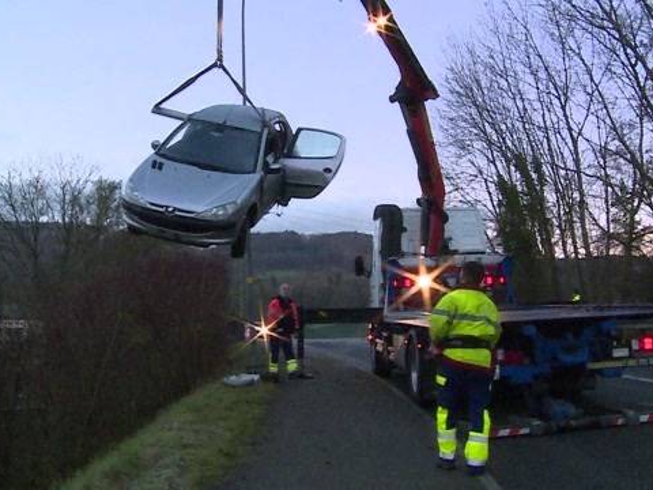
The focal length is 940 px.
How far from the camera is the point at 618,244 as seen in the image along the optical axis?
35.8 m

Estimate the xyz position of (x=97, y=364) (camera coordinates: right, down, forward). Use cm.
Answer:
(-393, 204, 1620)

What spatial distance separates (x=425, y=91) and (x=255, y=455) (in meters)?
7.69

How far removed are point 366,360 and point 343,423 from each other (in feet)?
43.5

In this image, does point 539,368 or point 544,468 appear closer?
point 544,468

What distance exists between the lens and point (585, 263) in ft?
126

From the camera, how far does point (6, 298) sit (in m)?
17.6

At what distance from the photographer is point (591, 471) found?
8.15 m

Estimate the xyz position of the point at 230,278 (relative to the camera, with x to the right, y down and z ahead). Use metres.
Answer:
(-2.25, 0.78, 22.17)

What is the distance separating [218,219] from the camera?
1109 cm

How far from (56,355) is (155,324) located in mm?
2681

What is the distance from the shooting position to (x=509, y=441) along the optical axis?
9.85 m

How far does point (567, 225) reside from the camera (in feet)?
123

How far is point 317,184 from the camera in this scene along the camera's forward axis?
42.9ft

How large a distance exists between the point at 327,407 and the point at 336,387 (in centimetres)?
294

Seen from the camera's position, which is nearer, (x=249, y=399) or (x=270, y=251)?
(x=249, y=399)

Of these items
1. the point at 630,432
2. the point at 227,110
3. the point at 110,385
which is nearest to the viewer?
the point at 630,432

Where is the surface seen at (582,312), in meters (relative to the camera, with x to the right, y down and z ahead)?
(2.93, 0.77, 10.74)

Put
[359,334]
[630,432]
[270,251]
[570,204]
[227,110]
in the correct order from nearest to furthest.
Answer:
[630,432] < [227,110] < [270,251] < [570,204] < [359,334]

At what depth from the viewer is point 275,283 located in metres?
19.5

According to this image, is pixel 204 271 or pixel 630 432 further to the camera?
pixel 204 271

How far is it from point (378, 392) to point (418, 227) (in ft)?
15.7

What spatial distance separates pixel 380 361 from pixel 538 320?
25.7ft
